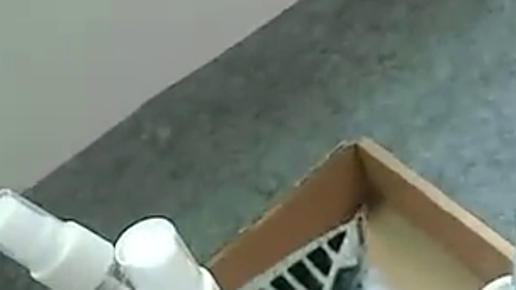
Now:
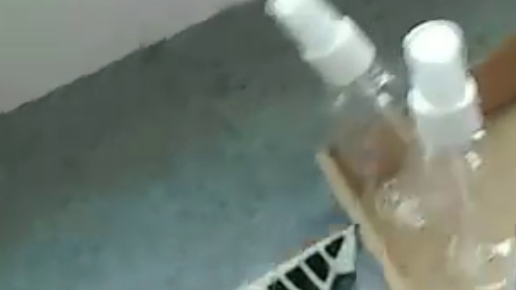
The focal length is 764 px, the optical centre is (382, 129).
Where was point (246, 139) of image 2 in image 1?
out of view
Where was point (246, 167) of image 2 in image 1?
out of view
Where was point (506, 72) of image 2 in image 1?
[303, 217]
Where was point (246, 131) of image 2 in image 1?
out of view
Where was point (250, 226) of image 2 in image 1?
out of view
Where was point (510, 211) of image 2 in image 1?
out of view
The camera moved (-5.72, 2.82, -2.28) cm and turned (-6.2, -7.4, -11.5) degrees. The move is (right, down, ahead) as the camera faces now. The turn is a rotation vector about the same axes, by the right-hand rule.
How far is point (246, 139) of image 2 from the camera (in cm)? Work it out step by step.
In image 1: out of view, so can't triangulate
Depth by eye ≈ 43.1 cm
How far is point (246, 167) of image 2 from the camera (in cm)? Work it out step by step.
In image 1: out of view, so can't triangulate
Depth by eye ≈ 42.0 cm
